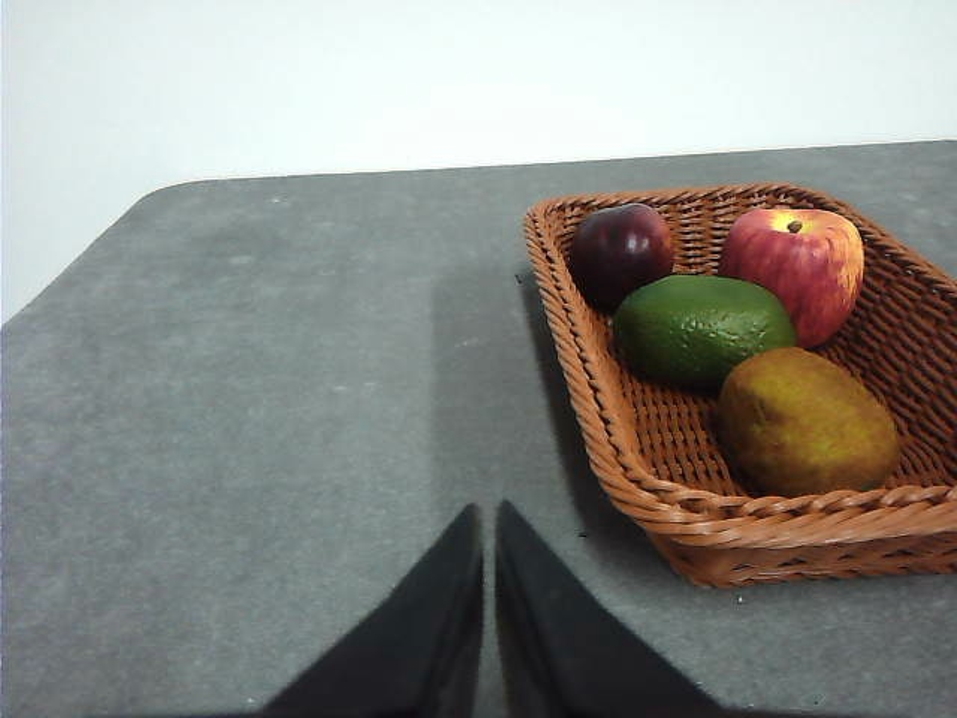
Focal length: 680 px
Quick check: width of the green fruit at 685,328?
5.5 cm.
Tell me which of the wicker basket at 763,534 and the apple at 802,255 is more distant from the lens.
The apple.
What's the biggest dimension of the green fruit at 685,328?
8.4 cm.
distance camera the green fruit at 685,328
31.3 cm.
